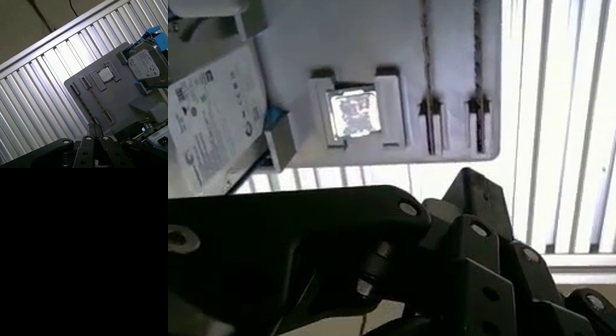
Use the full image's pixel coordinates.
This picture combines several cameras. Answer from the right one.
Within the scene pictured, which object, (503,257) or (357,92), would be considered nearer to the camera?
(503,257)

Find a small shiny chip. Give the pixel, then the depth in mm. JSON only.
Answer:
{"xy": [354, 113], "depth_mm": 359}

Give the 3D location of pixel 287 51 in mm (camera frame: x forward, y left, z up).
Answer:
(354, 71, 80)

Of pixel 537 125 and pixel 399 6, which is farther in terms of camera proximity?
pixel 537 125

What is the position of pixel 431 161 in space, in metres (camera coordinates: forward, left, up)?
(0.378, -0.032, 0.005)

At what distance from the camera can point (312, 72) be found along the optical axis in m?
0.359

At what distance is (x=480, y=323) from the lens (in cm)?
7.8

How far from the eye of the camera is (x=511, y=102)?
0.354 meters

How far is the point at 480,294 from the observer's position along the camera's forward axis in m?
0.086

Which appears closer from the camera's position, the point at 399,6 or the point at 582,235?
the point at 399,6

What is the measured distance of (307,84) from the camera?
0.363 m

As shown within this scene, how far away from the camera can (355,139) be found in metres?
0.375

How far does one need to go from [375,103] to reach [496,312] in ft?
0.932

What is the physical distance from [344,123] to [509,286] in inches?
11.01

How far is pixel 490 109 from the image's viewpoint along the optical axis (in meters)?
0.352

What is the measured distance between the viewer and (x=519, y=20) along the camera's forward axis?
12.93 inches

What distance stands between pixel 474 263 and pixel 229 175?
0.245 m

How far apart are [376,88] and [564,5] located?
141mm

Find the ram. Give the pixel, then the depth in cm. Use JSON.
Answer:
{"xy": [425, 47], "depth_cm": 34.0}
